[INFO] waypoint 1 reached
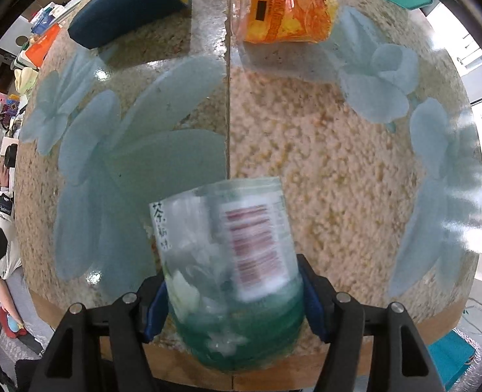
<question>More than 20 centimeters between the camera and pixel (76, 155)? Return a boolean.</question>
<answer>False</answer>
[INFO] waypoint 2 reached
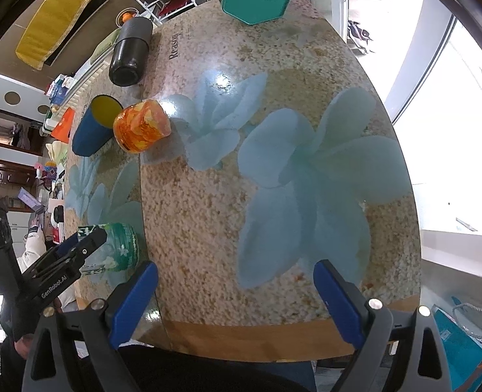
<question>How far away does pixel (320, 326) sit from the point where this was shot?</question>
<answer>16.2 centimeters</answer>
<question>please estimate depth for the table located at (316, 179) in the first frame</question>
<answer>11.9 centimeters</answer>
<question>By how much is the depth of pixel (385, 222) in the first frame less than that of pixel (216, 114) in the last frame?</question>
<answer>11.3 centimeters</answer>
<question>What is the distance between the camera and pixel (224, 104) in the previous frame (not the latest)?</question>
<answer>12.2 centimeters</answer>
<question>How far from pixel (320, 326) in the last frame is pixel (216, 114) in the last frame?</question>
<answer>26.5 centimeters</answer>
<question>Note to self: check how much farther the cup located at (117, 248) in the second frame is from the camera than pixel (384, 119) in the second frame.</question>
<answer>4.1 centimeters</answer>
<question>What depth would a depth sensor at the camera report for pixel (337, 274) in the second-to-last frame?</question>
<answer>11.7 centimeters</answer>
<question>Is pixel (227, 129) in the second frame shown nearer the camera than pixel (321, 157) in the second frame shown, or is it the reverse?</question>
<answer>Pixel (321, 157) in the second frame shown</answer>
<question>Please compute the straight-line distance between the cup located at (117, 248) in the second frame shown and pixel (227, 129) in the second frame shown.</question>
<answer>19.4 centimeters</answer>
